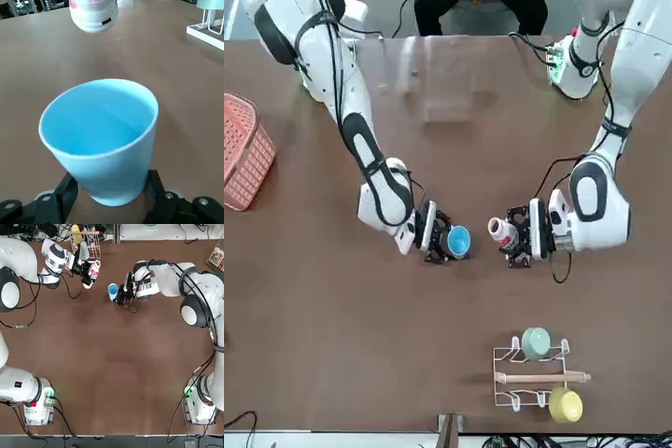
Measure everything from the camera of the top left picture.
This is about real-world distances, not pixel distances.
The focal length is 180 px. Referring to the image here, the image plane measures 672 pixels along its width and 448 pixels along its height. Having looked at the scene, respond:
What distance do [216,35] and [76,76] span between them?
1.048ft

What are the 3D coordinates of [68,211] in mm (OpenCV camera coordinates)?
(-30, 68, 124)

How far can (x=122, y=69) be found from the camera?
343mm

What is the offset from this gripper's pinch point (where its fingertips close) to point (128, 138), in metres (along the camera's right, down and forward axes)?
(0.014, -0.030, 0.016)

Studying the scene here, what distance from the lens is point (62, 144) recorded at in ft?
0.443

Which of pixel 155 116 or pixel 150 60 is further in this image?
pixel 150 60

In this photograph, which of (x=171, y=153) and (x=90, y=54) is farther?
(x=90, y=54)

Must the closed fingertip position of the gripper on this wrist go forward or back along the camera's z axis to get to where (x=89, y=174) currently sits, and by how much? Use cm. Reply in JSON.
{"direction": "back", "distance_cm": 5.0}

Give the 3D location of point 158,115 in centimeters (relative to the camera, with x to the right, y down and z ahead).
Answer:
(6.0, 0.4, 22.8)

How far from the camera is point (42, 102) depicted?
0.297 m

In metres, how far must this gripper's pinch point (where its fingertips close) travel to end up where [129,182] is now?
0.034

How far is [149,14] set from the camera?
2.124ft

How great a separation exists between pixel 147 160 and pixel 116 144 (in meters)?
0.058

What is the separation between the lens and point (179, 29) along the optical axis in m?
0.475

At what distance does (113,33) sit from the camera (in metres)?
0.530

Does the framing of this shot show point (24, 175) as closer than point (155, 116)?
No

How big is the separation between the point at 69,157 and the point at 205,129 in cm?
16.3

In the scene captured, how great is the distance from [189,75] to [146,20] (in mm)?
397

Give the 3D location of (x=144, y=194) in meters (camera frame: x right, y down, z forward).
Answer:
(0.028, 0.071, 0.153)

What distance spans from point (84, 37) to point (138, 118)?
1.540 feet

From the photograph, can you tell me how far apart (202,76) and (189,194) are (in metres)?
0.203

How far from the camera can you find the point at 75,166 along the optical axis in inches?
4.03

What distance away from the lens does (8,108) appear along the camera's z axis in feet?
0.980

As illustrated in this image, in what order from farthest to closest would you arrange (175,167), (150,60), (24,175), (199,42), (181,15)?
(181,15)
(199,42)
(150,60)
(24,175)
(175,167)

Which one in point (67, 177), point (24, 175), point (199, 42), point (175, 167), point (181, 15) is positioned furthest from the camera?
point (181, 15)

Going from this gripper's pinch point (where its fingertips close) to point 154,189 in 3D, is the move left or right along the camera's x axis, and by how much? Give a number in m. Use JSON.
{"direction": "right", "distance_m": 0.025}

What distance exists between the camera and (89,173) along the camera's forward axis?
0.104 m
